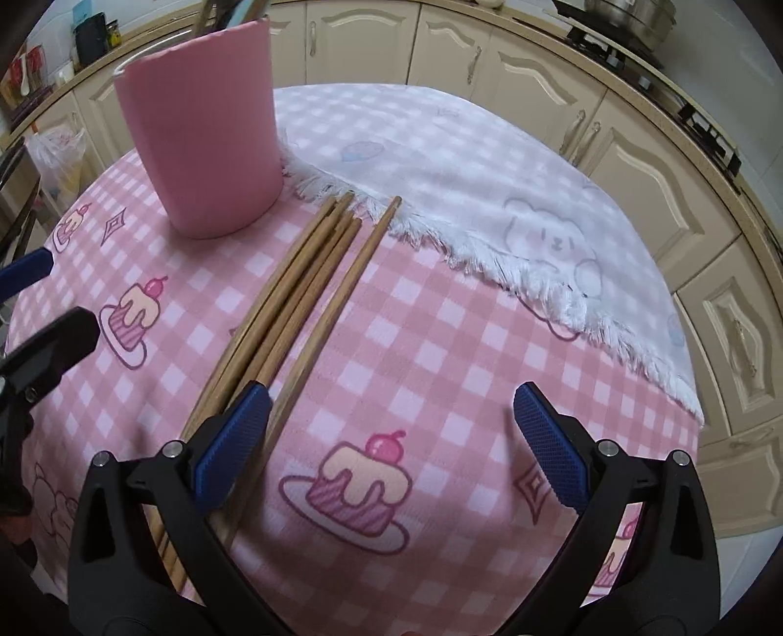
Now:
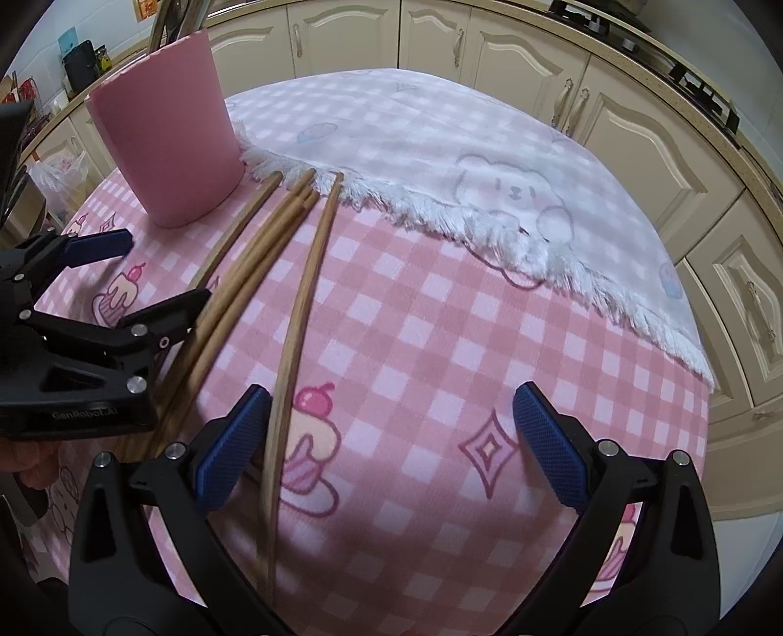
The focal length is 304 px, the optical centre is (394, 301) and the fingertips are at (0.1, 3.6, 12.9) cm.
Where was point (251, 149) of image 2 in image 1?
[294, 162]
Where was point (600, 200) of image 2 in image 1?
[622, 252]
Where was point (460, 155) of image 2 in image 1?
[507, 198]
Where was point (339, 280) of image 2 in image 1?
[403, 324]
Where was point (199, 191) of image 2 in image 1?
[237, 203]
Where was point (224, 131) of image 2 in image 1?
[269, 138]
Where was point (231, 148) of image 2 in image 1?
[274, 159]
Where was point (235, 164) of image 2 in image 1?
[277, 176]
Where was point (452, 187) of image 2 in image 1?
[503, 233]
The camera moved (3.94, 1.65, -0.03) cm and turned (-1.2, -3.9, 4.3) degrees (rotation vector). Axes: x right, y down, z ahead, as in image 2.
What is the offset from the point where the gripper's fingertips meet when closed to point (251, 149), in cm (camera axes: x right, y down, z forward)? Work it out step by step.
In image 1: (294, 162)
Lens distortion: too large to triangulate
Estimated depth: about 17.0 cm
Right of the camera: about -9.7 cm
Down from the camera: about -10.3 cm
Offset = (right, down, depth) - fingertips = (-9.7, -10.3, 17.0) - (0.1, 3.6, 12.9) = (-9.8, -13.9, 4.1) cm
Would closing now pinch that exact spot? no
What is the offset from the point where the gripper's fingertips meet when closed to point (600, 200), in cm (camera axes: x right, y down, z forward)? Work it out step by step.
In image 1: (622, 252)
Lens distortion: too large to triangulate
Estimated depth: about 16.9 cm
Right of the camera: about 14.5 cm
Down from the camera: about -7.1 cm
Offset = (right, down, depth) - fingertips = (14.5, -7.1, 16.9) - (0.1, 3.6, 12.9) = (14.4, -10.7, 4.0) cm
Would closing now pinch that exact spot? no
